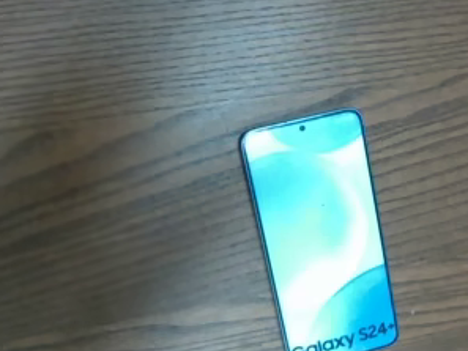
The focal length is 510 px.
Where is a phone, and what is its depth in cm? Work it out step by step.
Position in the image: (306, 153)
Opposite edges: (263, 252), (380, 226)
Size in the image = √((380 - 263)² + (252 - 226)²) = 120 px
True size ≈ 7.5 cm
Depth = focal length × true size / size in the image = 510 × 7.5 / 120 = 31.9 cm
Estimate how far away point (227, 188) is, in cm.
31.0
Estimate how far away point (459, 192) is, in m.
0.338
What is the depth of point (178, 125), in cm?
29.9
